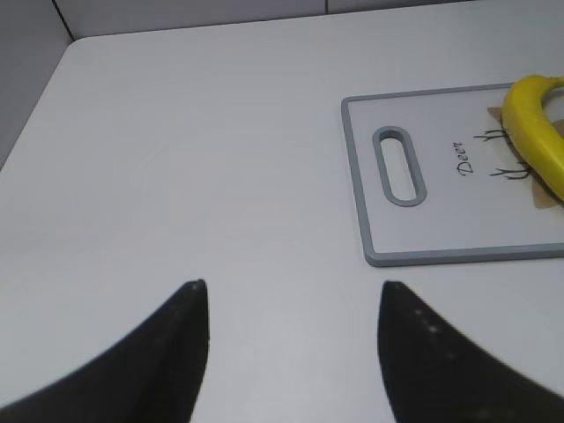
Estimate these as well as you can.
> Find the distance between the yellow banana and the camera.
About 42 cm
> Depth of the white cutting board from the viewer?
About 40 cm
